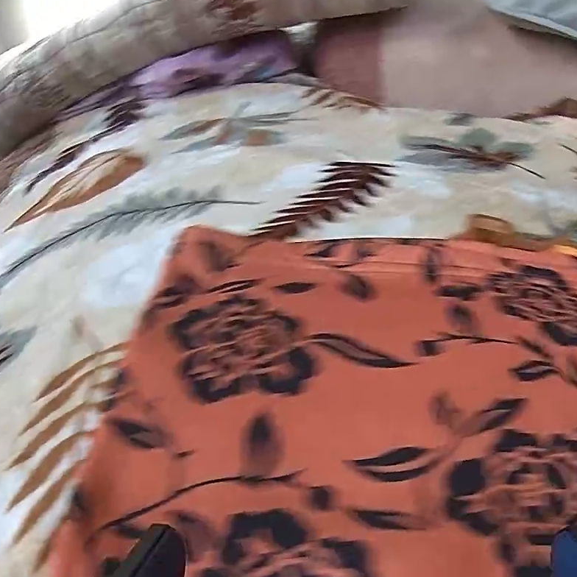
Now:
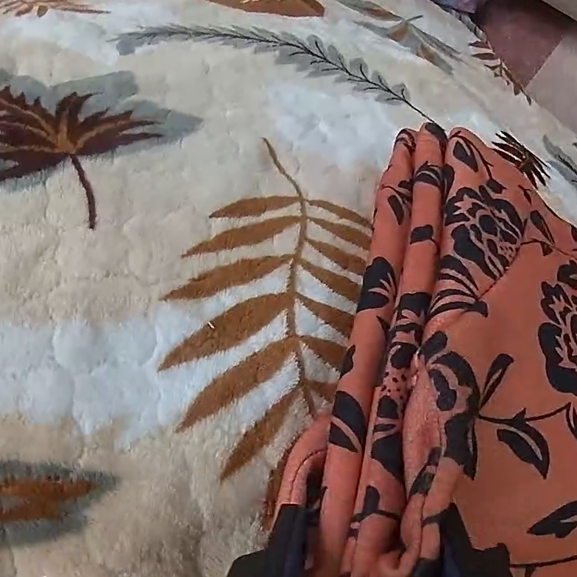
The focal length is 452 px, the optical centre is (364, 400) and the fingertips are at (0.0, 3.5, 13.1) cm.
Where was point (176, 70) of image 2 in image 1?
[26, 293]
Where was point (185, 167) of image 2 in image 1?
[24, 370]
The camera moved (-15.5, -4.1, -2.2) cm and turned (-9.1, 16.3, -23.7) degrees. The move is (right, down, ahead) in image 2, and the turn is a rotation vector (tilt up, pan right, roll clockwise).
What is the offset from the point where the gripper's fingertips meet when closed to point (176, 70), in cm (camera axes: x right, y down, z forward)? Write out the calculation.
In image 1: (26, 293)
Lens distortion: too large to triangulate
Depth ≈ 19.3 cm
Right of the camera ≈ -10.9 cm
Down from the camera ≈ -19.2 cm
From the fingertips = (right, down, depth) − fingertips = (-10.9, -19.2, 19.3) − (0.0, 3.5, 13.1) = (-10.9, -22.7, 6.2) cm
Would closing now pinch that exact spot? no
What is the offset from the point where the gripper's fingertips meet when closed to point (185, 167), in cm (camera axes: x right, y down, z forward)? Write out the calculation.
In image 1: (24, 370)
Lens distortion: too large to triangulate
Depth ≈ 16.9 cm
Right of the camera ≈ -7.9 cm
Down from the camera ≈ -10.3 cm
From the fingertips = (right, down, depth) − fingertips = (-7.9, -10.3, 16.9) − (0.0, 3.5, 13.1) = (-7.9, -13.8, 3.8) cm
Would closing now pinch that exact spot? no
